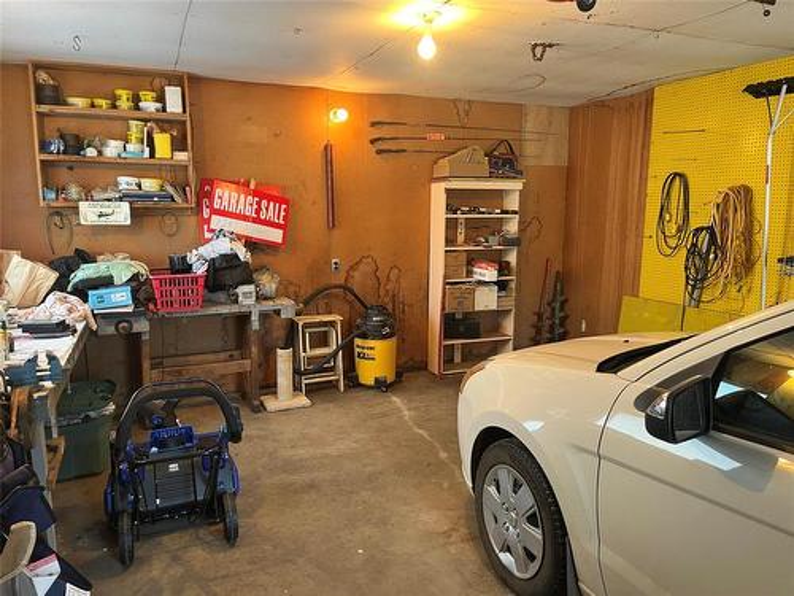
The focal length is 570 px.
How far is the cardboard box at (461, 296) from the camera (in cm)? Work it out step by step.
Opposite edges: (444, 298), (474, 298)
Physical size: about 26.9 cm
Size in pixels = 474 - 444 = 30 px
Distance from the camera = focal length * physical size / size in pixels = 570 * 26.9 / 30 = 511.1 cm
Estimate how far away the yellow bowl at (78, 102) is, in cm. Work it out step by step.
Opposite edges: (65, 101), (91, 103)
Physical size: about 18.5 cm
Size in pixels = sqrt((91 - 65)^2 + (103 - 101)^2) = 26 px
Distance from the camera = focal length * physical size / size in pixels = 570 * 18.5 / 26 = 405.6 cm
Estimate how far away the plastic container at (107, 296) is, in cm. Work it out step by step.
Opposite edges: (87, 300), (133, 296)
Physical size: about 29.3 cm
Size in pixels = sqrt((133 - 87)^2 + (300 - 296)^2) = 46 px
Distance from the camera = focal length * physical size / size in pixels = 570 * 29.3 / 46 = 363.1 cm
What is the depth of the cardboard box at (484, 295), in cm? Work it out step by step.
Opposite edges: (486, 283), (486, 310)
Physical size: about 24.4 cm
Size in pixels = 310 - 283 = 27 px
Distance from the camera = focal length * physical size / size in pixels = 570 * 24.4 / 27 = 515.1 cm
